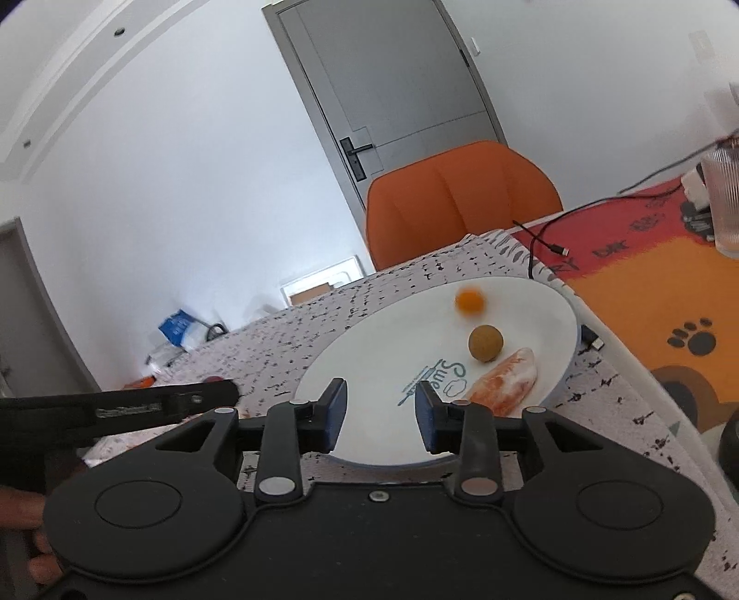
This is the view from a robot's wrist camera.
### If this photo were printed and then turned round through a full circle, which side would the peeled orange segment be on, right or left?
Right.

### In an unaltered print of this photo, which half, left or right, should you tell a friend to check for the brown longan?
Right.

